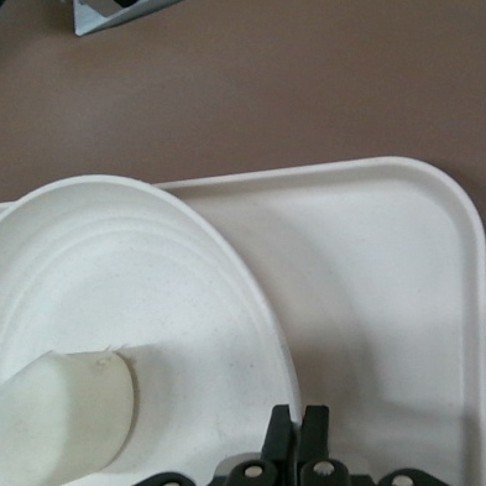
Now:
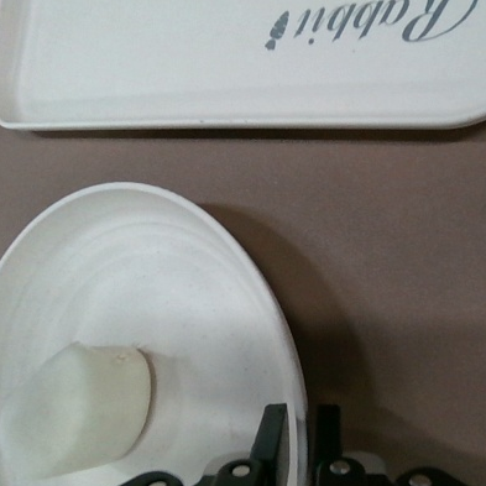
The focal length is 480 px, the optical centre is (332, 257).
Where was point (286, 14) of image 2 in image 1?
out of view
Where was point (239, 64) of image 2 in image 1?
out of view
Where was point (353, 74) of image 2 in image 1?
out of view
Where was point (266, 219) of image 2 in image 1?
out of view
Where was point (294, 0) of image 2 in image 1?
out of view
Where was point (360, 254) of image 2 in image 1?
out of view
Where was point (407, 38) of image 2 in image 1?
out of view
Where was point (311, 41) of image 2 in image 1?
out of view
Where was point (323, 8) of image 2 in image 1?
out of view
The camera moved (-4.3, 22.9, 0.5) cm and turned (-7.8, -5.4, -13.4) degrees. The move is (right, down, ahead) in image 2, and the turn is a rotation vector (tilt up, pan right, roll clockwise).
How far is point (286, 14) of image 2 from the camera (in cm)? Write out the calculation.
Same point in image 1: out of view, so can't triangulate
Estimated depth ≈ 19.3 cm
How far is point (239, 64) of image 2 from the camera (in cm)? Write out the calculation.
Same point in image 1: out of view, so can't triangulate
Estimated depth ≈ 20.1 cm
